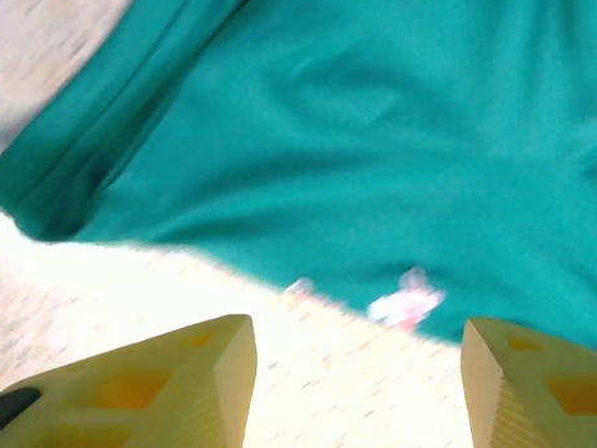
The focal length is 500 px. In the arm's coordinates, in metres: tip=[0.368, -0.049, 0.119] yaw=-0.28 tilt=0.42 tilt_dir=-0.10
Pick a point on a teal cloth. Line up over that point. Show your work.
Teal cloth: pixel (472, 69)
Going straight down, the gripper lands at: (245, 152)
Error right in the image ≈ 0.096 m
Error up in the image ≈ 0.022 m
Image right, in the arm's axes = (cos(yaw), sin(yaw)) = (cos(-0.28), sin(-0.28)) = (0.961, -0.276)
Image up, in the arm's axes = (-sin(yaw), cos(yaw)) = (0.276, 0.961)
Move = error right × image right + error up × image up = 0.096 × (0.961, -0.276) + 0.022 × (0.276, 0.961) = (0.098, -0.005) m
Target = tip + move = (0.368, -0.049) + (0.098, -0.005) = (0.466, -0.054) m
Distance to move = √(0.098² + (-0.005)²) = 0.098 m
Lined up before the move (within 0.02 m)? 0.098 ≥ 0.02, so no
